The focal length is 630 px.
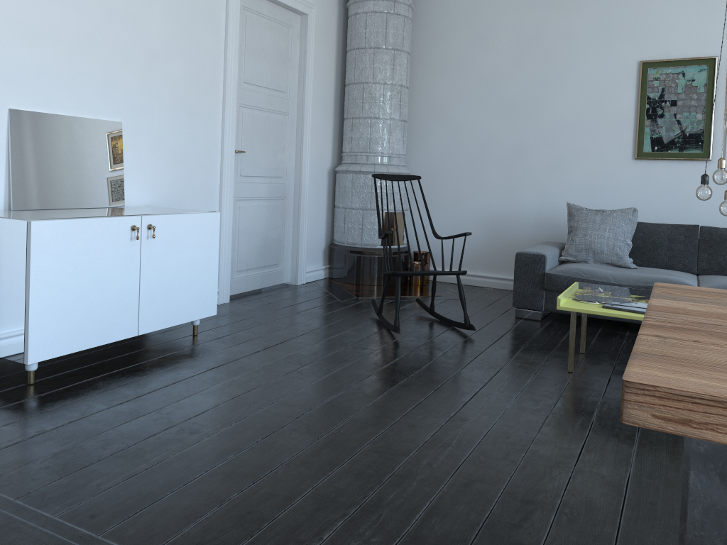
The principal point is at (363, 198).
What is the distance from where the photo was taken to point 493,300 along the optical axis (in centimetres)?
516

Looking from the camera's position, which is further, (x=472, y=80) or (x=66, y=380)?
(x=472, y=80)

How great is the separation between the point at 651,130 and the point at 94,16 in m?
4.23

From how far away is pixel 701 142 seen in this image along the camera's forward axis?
498 centimetres

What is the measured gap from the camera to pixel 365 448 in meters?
2.26

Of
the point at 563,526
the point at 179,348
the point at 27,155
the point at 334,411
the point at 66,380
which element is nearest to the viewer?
the point at 563,526

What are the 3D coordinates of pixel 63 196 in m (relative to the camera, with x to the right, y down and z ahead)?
(-1.60, -0.01, 3.34)

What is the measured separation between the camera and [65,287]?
2.79 m

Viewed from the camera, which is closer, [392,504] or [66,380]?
[392,504]

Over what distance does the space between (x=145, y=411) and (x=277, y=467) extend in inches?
28.7

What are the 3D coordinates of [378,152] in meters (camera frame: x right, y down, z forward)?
(0.13, -0.41, 5.65)

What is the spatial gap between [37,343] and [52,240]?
443mm

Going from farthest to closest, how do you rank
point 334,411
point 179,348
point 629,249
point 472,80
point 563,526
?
point 472,80 → point 629,249 → point 179,348 → point 334,411 → point 563,526

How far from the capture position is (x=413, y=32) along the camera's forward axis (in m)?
6.10

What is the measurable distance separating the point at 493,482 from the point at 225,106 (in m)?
3.25

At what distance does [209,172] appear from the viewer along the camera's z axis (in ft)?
14.5

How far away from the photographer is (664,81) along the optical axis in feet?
16.7

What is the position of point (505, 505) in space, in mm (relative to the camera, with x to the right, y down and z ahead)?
(431, 936, 1901)

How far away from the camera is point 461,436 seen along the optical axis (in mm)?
2398

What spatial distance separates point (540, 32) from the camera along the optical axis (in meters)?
5.55

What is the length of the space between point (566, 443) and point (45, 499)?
1779mm

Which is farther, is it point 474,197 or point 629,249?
point 474,197

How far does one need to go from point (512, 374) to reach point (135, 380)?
1.84 m
